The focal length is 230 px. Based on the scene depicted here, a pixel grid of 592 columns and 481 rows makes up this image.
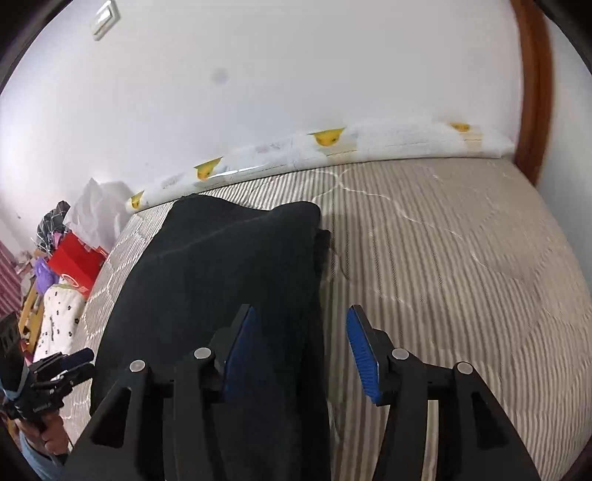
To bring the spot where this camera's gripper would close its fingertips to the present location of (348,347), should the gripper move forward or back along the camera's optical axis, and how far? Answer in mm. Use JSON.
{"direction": "forward", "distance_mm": 53}

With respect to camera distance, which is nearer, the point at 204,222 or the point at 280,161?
the point at 204,222

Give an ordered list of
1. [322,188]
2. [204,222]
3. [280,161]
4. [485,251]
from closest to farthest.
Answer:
[485,251]
[204,222]
[322,188]
[280,161]

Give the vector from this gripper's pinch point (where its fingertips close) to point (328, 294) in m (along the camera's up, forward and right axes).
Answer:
(-0.006, 0.091, 0.025)

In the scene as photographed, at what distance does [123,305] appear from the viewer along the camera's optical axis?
0.625 feet

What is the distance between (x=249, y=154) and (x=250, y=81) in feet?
0.454

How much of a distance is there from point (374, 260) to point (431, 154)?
23.1cm

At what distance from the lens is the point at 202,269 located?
0.615ft

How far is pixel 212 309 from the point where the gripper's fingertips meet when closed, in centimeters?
7.3

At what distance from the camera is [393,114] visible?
1.055 ft

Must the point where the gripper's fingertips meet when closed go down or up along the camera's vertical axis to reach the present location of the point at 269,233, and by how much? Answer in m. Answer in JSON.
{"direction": "up", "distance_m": 0.051}

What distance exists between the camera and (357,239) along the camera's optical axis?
25.5 centimetres

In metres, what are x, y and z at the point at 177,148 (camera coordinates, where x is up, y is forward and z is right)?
(0.223, 0.410, -0.268)

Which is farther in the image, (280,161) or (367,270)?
(280,161)

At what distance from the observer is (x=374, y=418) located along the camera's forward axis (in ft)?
0.447

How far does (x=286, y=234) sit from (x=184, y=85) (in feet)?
1.237

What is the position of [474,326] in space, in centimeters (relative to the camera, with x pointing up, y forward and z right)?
(-6.8, 15.4, 15.5)

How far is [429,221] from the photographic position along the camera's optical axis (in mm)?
241

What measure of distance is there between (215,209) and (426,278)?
0.272 meters

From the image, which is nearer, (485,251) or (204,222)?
(485,251)

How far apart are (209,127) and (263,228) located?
1.040ft

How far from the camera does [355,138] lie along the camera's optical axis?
33.1 cm

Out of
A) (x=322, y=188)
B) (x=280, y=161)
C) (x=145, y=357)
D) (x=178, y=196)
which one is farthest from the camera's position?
(x=178, y=196)

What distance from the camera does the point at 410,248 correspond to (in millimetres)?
226

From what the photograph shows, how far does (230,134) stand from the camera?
386 mm

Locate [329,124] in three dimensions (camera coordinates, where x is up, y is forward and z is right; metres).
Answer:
(0.222, 0.355, 0.050)

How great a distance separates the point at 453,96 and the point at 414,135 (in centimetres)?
12.5
